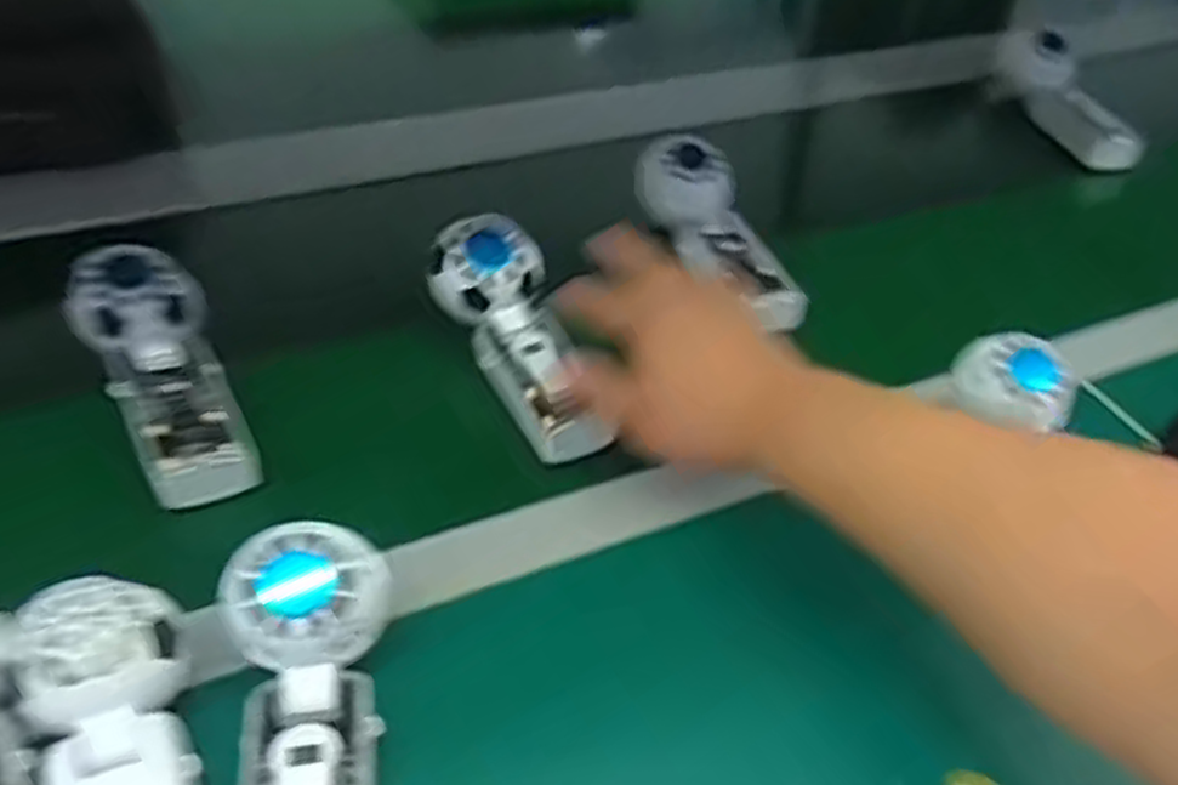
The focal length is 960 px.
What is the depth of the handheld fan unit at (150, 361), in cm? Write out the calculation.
Edges: (104, 246), (230, 499)
Actual size ≈ 15.1 cm
Apparent size = √((230 − 104)² + (499 − 246)²) = 283 px
Distance from the camera = focal length × actual size ÷ apparent size = 960 × 15.1 ÷ 283 = 51.2 cm
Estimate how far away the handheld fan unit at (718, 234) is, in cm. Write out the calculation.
Edges: (666, 135), (781, 333)
Actual size ≈ 15.8 cm
Apparent size = √((781 − 666)² + (333 − 135)²) = 229 px
Distance from the camera = focal length × actual size ÷ apparent size = 960 × 15.8 ÷ 229 = 66.2 cm
